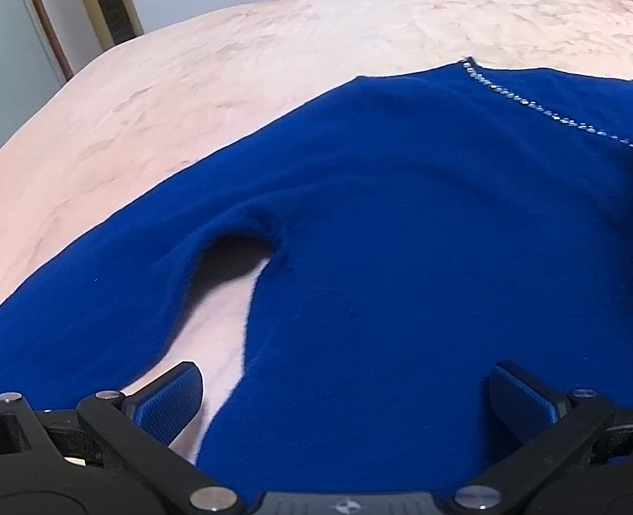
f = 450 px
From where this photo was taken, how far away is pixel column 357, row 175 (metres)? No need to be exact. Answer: roughly 0.23 m
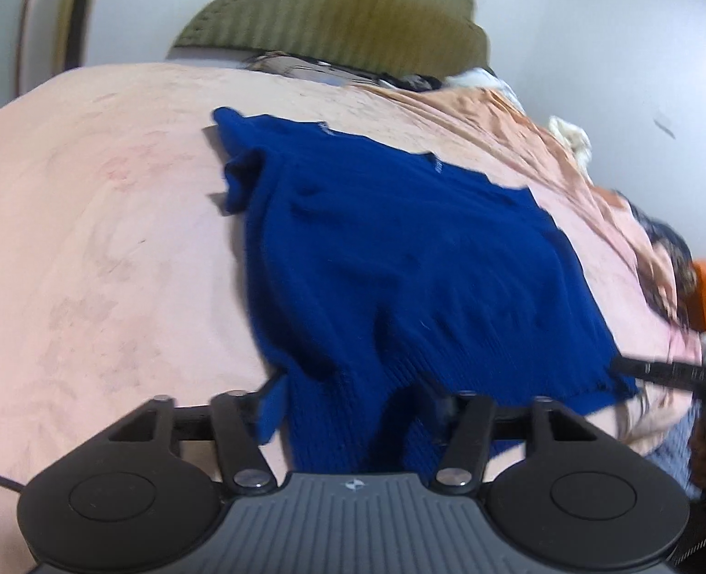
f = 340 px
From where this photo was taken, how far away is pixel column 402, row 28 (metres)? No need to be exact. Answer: roughly 1.42 m
